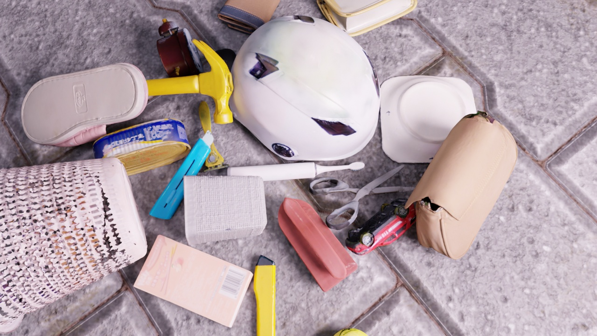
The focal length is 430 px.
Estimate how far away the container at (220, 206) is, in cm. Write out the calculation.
Edges: (184, 210), (266, 210)
Real size across the line of sight ≈ 12.2 cm
Size in the image = 266 - 184 = 82 px
Distance from the camera = focal length × real size / size in the image = 430 × 12.2 / 82 = 64.0 cm
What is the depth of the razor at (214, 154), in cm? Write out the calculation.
Edges: (205, 101), (210, 170)
Real size across the line of sight ≈ 11.5 cm
Size in the image = √((210 - 205)² + (170 - 101)²) = 69 px
Distance from the camera = focal length × real size / size in the image = 430 × 11.5 / 69 = 71.7 cm
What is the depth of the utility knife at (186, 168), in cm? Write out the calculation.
Edges: (213, 136), (158, 218)
Real size across the line of sight ≈ 15.7 cm
Size in the image = √((213 - 158)² + (218 - 136)²) = 99 px
Distance from the camera = focal length × real size / size in the image = 430 × 15.7 / 99 = 68.2 cm
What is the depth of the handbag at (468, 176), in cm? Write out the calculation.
Edges: (497, 121), (424, 247)
Real size across the line of sight ≈ 21.2 cm
Size in the image = √((497 - 424)² + (247 - 121)²) = 146 px
Distance from the camera = focal length × real size / size in the image = 430 × 21.2 / 146 = 62.4 cm
